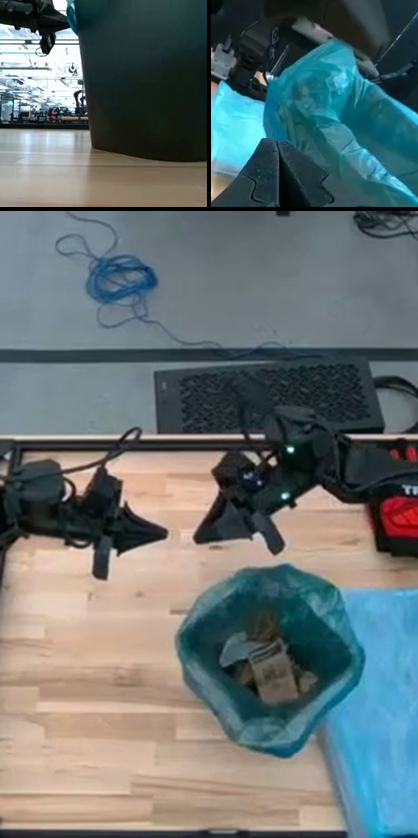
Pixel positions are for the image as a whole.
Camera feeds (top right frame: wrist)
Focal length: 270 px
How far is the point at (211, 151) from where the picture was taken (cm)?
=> That's 43.1 cm.
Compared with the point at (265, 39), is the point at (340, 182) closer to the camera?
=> Yes.
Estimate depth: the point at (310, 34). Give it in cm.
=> 100.0 cm from the camera.
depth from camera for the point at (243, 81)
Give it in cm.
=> 63.4 cm from the camera.
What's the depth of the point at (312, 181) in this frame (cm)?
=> Maybe 7.1 cm.
